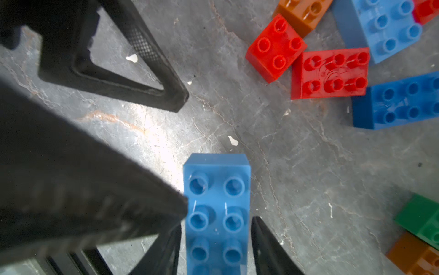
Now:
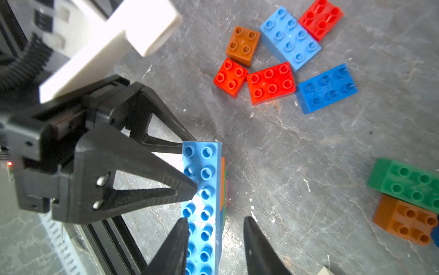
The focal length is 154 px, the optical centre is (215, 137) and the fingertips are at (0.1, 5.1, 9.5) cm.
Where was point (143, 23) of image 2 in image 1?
out of view
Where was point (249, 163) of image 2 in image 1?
[268, 175]
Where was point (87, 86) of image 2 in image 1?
out of view
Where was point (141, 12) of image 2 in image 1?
out of view
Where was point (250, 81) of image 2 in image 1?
[309, 64]
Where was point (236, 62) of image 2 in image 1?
[291, 25]
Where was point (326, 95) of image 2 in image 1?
[404, 111]
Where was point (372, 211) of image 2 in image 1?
[389, 245]
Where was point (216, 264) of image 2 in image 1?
out of view
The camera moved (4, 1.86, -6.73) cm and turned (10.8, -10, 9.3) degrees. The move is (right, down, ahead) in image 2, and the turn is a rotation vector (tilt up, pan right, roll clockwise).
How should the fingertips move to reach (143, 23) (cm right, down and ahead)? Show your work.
Same point in image 1: out of view, so can't triangulate
Depth by eye ≈ 7.9 cm
Right of the camera ≈ -3.7 cm
Down from the camera ≈ -5.5 cm
From the fingertips = (right, down, depth) − fingertips = (-3.7, -5.5, 7.9) − (0.1, 5.1, 9.5) = (-3.8, -10.6, -1.6) cm
Between the fingers? no
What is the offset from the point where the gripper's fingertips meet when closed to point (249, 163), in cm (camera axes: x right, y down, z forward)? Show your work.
Same point in image 1: (268, 175)
Lens distortion: small
Corrected for the turn = (268, 175) rotated by (-10.8, 10, -9.3) degrees = (314, 199)
Disparity in x = 314 − 249 = 65 px
Pixels from centre = 314 − 215 = 99 px
Depth = (focal length × move right − pixels from centre × move ahead) / disparity = (154 × 4 − 99 × (-6.73)) / 65 = (616 − (-666.27)) / 65 = 1282.27 / 65 = 19.7 cm
Right of the camera = (x − centre x) × depth / focal length = (249 − 215) × 19.7 / 154 = 4.3 cm
Down from the camera = (y − centre y) × depth / focal length = (163 − 137) × 19.7 / 154 = 3.3 cm
From the fingertips = (right, down, depth) − fingertips = (4.3, 3.3, 19.7) − (0.1, 5.1, 9.5) = (4.2, -1.8, 10.2) cm
Between the fingers? no
